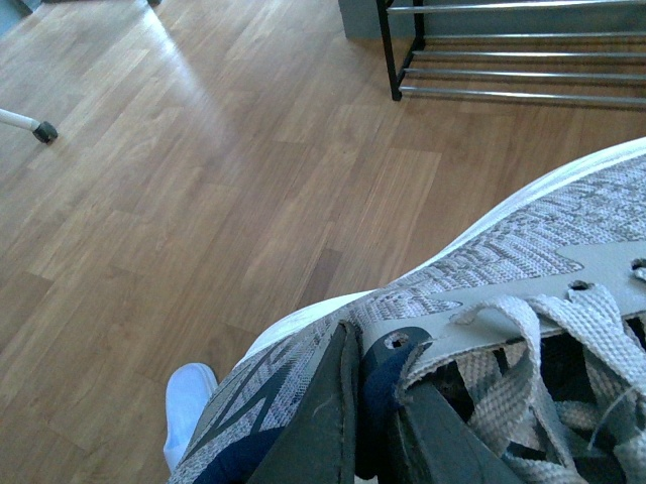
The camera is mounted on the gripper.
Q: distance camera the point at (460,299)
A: The point at (460,299) is at a depth of 94 millimetres.
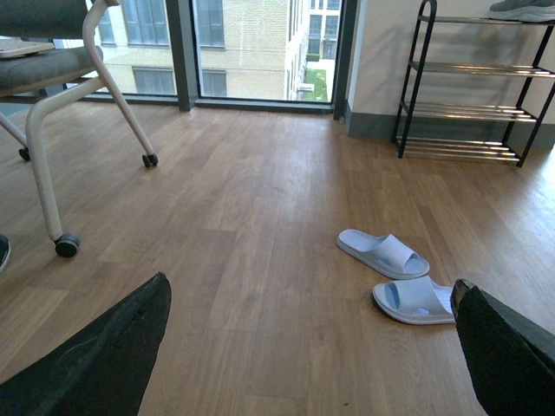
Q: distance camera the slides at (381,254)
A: The slides at (381,254) is at a depth of 819 millimetres.
